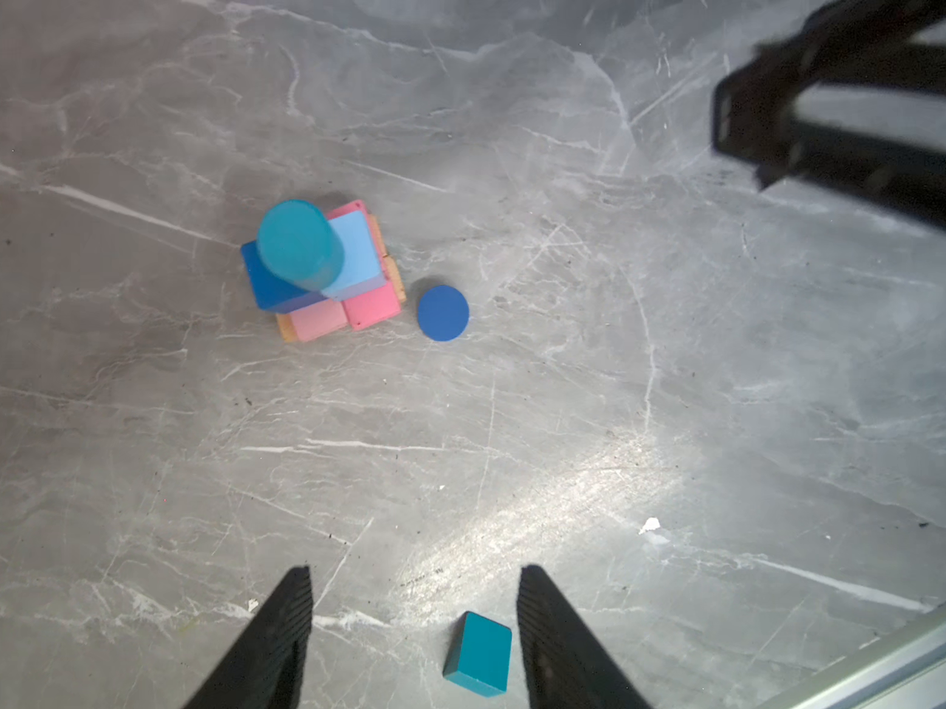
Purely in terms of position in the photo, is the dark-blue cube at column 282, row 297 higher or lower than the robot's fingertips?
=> In the photo, the dark-blue cube at column 282, row 297 appears higher than the robot's fingertips.
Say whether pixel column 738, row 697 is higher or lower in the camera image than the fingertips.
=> In the camera image, pixel column 738, row 697 appears lower than the fingertips.
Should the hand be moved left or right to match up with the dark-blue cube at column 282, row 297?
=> Going by the photo, left.
